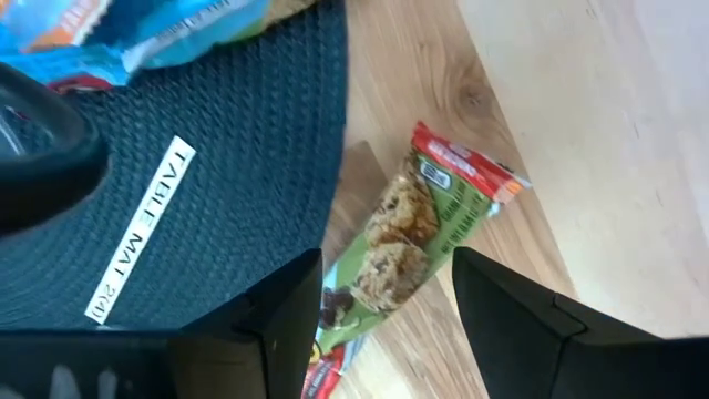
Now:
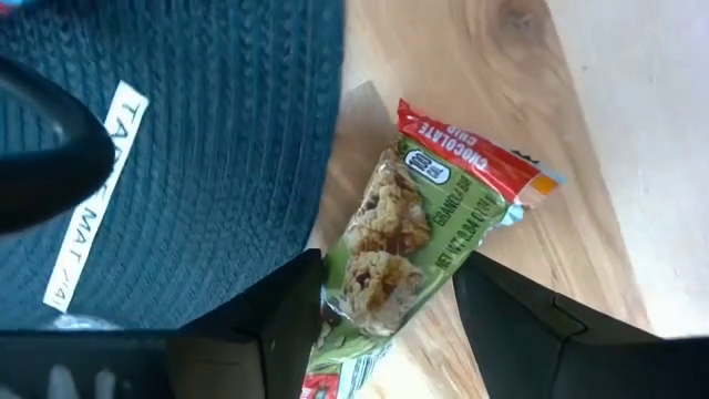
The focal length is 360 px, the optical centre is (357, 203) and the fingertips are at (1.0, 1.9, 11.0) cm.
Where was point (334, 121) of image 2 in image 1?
[337, 170]
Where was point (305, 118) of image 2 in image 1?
[315, 167]
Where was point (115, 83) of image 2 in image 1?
[171, 137]
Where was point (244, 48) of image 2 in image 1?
[272, 114]
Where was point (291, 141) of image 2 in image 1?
[304, 183]
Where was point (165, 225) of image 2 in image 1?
[197, 249]
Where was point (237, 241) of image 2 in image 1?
[256, 262]
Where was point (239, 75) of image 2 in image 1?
[267, 133]
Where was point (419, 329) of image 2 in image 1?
[403, 341]
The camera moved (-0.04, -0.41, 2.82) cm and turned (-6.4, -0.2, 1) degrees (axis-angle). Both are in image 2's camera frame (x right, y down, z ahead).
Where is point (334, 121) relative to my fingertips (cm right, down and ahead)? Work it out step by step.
Same point in image 1: (337, 170)
Lens distortion: small
With the camera's turn undone = (337, 170) rotated by (6.4, 0.2, -1) degrees = (337, 129)
Shift in y = 129 − 121 = 8 px, too small to triangulate
Depth ≈ 9.8 cm
Right of the camera = (x − centre x) × depth / focal length = (334 − 357) × 9.8 / 360 = -0.6 cm
Down from the camera = (y − centre y) × depth / focal length = (121 − 203) × 9.8 / 360 = -2.2 cm
From the fingertips = (right, down, depth) − fingertips = (-0.6, -2.2, 9.8) − (1.0, 1.9, 11.0) = (-1.6, -4.1, -1.2) cm
Is that point where the fingertips would close? no
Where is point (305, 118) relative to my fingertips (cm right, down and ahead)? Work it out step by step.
Same point in image 1: (315, 167)
Lens distortion: small
With the camera's turn undone = (315, 167) rotated by (6.4, 0.2, -1) degrees = (315, 127)
Shift in x = 315 − 305 = 10 px
Pixels from centre = 315 − 357 = -42 px
Depth = (focal length × move right − pixels from centre × move ahead) / shift = (360 × (-0.04) − (-42) × 2.82) / 10 = (-14.4 − (-118.44)) / 10 = 104.04 / 10 = 10.4 cm
Right of the camera = (x − centre x) × depth / focal length = (305 − 357) × 10.4 / 360 = -1.5 cm
Down from the camera = (y − centre y) × depth / focal length = (118 − 203) × 10.4 / 360 = -2.5 cm
From the fingertips = (right, down, depth) − fingertips = (-1.5, -2.5, 10.4) − (1.0, 1.9, 11.0) = (-2.5, -4.4, -0.6) cm
Is that point where the fingertips would close? no
